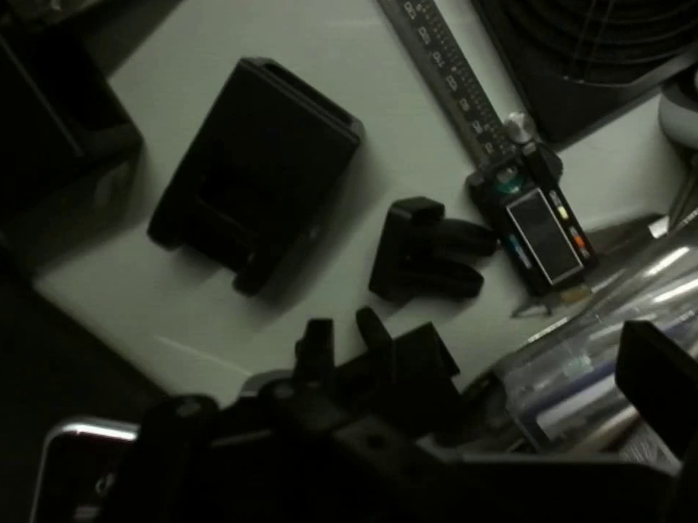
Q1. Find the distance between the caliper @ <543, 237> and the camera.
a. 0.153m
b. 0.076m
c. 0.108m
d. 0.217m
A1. d.

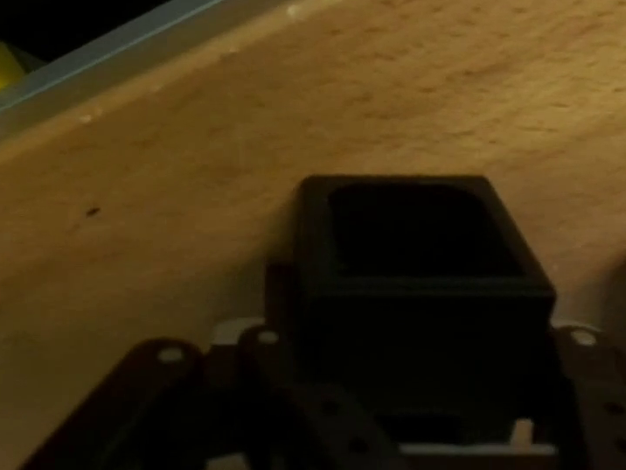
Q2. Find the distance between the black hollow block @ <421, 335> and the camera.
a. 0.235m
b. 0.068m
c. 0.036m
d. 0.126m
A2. d.

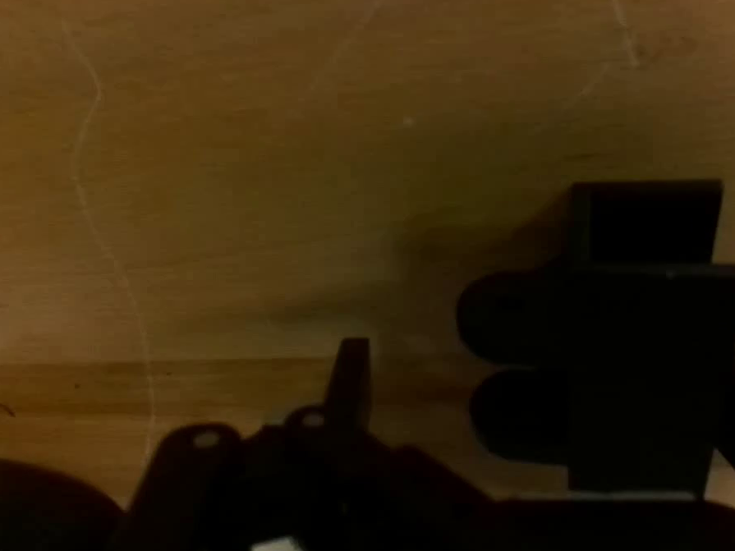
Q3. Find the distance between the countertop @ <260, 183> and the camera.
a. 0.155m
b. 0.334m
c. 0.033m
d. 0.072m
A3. a.

